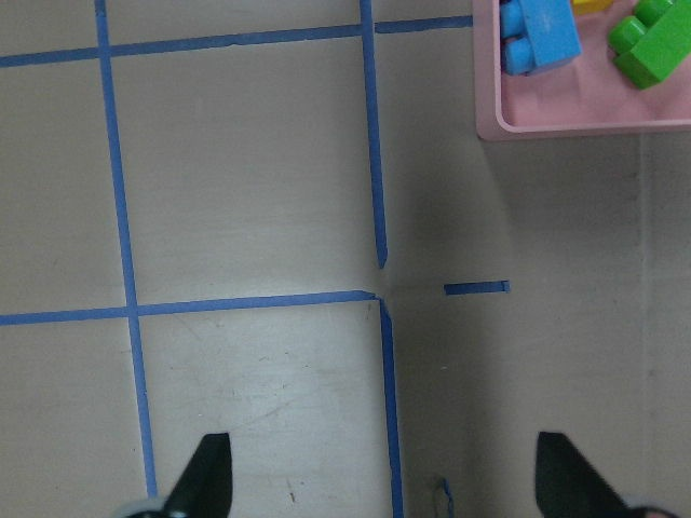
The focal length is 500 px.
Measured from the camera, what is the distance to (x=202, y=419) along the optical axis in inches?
19.02

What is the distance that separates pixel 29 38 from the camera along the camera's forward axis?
45.7 centimetres

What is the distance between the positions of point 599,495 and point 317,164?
1.261ft

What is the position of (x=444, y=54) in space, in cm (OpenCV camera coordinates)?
(8.6, -18.4, 44.6)

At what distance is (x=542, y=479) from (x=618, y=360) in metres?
0.381

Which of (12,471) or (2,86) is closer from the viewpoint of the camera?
(2,86)

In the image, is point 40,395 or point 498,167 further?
point 40,395

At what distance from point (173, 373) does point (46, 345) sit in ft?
0.412

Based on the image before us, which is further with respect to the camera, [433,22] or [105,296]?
[105,296]

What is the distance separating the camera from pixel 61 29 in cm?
45.6

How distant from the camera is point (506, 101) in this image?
447 millimetres

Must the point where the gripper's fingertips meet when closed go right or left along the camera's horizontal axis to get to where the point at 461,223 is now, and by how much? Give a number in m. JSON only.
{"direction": "right", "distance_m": 0.091}

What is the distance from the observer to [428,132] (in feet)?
1.486

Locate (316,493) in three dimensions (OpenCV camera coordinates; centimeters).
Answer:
(-3.0, 22.6, 48.6)

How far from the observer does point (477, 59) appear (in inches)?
16.76

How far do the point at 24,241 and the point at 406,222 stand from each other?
0.361 m

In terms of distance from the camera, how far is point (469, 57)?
1.464 ft

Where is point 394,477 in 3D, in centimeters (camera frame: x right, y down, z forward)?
(4.5, 20.9, 48.2)

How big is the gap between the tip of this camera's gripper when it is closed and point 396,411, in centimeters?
32.9

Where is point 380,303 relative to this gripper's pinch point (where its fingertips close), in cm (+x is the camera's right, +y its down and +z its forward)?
(1.8, -1.8, 30.7)

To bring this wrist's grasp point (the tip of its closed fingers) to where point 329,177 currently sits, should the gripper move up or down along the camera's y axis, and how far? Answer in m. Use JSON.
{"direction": "up", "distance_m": 0.134}

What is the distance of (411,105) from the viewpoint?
1.480 ft

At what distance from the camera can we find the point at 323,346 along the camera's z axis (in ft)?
1.551

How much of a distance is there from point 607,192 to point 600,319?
4.61 inches

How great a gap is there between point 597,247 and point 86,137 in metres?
0.481
